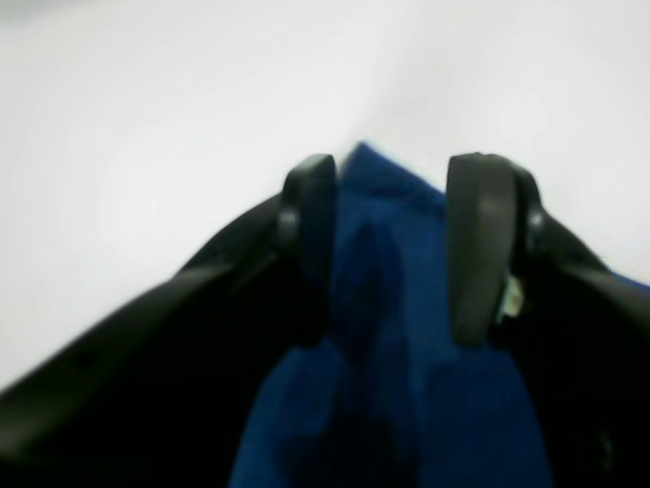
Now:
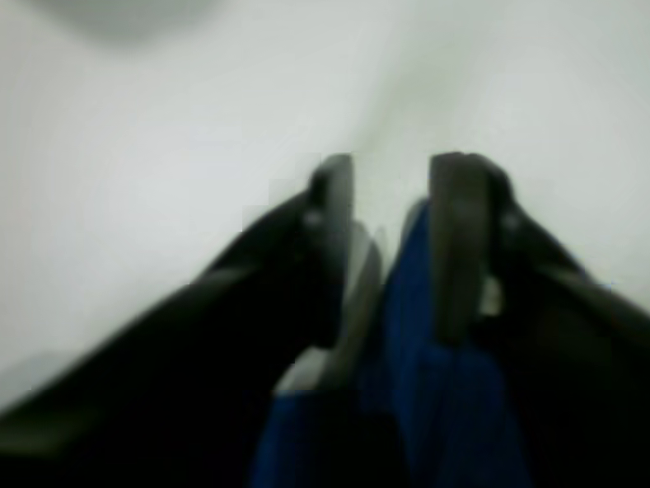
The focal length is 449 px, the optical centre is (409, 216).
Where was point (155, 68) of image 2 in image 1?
[48, 38]
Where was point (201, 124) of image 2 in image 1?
[98, 92]
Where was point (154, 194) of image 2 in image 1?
[49, 166]
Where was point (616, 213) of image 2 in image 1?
[546, 165]
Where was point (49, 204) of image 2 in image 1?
out of view
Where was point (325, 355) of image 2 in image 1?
hidden
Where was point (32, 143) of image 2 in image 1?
out of view
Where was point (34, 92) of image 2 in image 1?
out of view
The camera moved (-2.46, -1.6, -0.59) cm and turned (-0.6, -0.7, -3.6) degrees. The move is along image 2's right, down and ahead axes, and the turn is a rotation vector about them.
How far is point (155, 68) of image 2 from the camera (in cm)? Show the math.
Match in image 1: (48, 38)
Lens distortion: small
Without the rotation = (48, 38) rotated by (0.6, 0.7, 3.6) degrees = (67, 12)
Shift in x = 67 - 155 = -88 px
Pixels from centre = 67 - 409 = -342 px
Depth = (focal length · move right - pixels from centre · move ahead) / shift = (449 · (-2.46) - (-342) · (-0.59)) / (-88) = (-1104.54 - 201.78) / (-88) = -1306.32 / (-88) = 14.8 cm
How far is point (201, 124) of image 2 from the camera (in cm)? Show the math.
Match in image 1: (98, 92)
Lens distortion: small
Without the rotation = (98, 92) rotated by (0.6, 0.7, 3.6) degrees = (114, 69)
Shift in x = 114 - 201 = -87 px
Pixels from centre = 114 - 409 = -295 px
Depth = (focal length · move right - pixels from centre · move ahead) / shift = (449 · (-2.46) - (-295) · (-0.59)) / (-87) = (-1104.54 - 174.05) / (-87) = -1278.59 / (-87) = 14.7 cm
